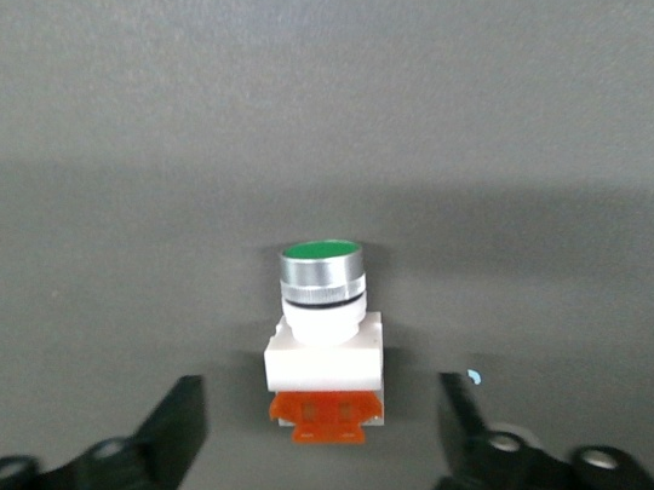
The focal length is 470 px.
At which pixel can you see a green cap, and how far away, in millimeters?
(322, 251), 153 millimeters

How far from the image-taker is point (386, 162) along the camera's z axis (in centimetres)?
15.6

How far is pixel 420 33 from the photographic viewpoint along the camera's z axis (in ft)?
0.470

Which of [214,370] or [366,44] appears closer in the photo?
[366,44]

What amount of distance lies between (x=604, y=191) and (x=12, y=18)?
0.203m

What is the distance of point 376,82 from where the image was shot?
0.149 meters

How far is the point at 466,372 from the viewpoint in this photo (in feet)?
0.570

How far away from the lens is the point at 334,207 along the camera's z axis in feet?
0.532

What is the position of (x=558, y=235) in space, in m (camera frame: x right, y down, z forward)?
(0.079, -0.003, 0.156)

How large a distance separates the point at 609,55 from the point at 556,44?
17 mm

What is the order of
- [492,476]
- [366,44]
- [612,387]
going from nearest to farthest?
[492,476] < [366,44] < [612,387]

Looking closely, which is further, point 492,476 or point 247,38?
point 247,38

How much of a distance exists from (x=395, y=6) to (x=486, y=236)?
8.0cm

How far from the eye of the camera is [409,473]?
189 mm

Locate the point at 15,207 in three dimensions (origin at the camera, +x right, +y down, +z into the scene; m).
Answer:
(-0.113, -0.014, 0.175)

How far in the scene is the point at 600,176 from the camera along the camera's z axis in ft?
0.488

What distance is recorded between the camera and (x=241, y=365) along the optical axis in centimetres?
18.4

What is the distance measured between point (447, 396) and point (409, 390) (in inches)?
1.62
